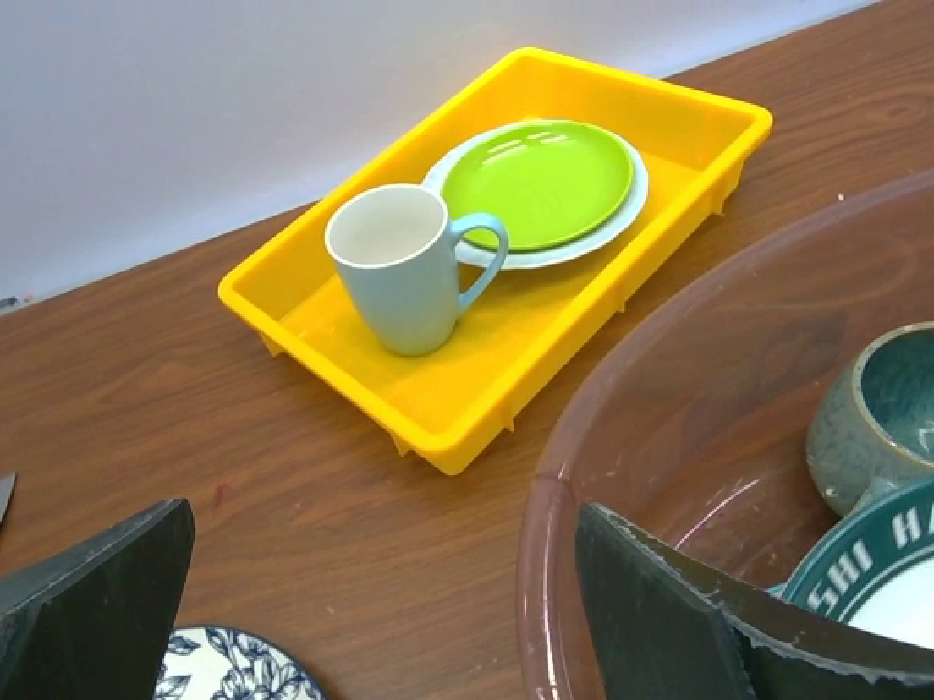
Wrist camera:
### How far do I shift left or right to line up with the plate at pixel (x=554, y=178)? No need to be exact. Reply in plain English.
About 12 cm to the right.

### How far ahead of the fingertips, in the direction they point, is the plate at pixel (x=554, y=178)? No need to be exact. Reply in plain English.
Estimated 41 cm.

